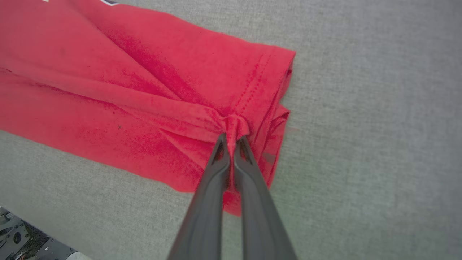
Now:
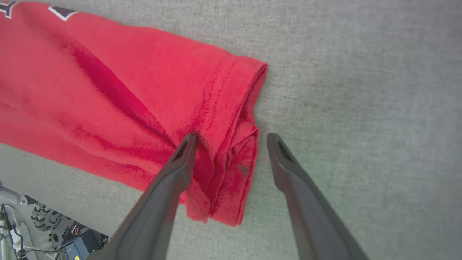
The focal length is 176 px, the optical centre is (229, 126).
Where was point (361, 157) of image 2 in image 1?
[373, 155]
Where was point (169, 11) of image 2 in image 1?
[207, 19]
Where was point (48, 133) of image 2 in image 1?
[49, 116]
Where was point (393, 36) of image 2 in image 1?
[390, 59]
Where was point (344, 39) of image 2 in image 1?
[353, 57]
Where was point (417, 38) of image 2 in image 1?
[408, 62]
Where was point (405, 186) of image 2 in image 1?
[412, 184]
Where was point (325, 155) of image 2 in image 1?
[342, 151]
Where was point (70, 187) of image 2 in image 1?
[53, 181]
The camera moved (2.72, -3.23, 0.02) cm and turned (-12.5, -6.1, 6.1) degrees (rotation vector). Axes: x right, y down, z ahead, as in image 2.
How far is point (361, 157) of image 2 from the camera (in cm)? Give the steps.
Match in image 1: (373, 155)
Lens distortion: small
Corrected for the turn = (373, 155) rotated by (12.5, 6.1, -6.1) degrees = (407, 99)
Shift in y = 99 - 157 = -58 px
Pixels from centre = 99 - 126 = -27 px
Depth = (focal length * move down - pixels from centre * move ahead) / shift = (176 * (-3.23) - (-27) * 0.02) / (-58) = (-568.48 - (-0.54)) / (-58) = -567.94 / (-58) = 9.8 cm
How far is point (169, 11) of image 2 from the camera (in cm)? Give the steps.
Match in image 1: (207, 19)
Lens distortion: small
Corrected for the turn = (207, 19) rotated by (12.5, 6.1, -6.1) degrees = (208, -38)
Shift in y = -38 - 11 = -49 px
Pixels from centre = -38 - 126 = -164 px
Depth = (focal length * move down - pixels from centre * move ahead) / shift = (176 * (-3.23) - (-164) * 0.02) / (-49) = (-568.48 - (-3.28)) / (-49) = -565.2 / (-49) = 11.5 cm
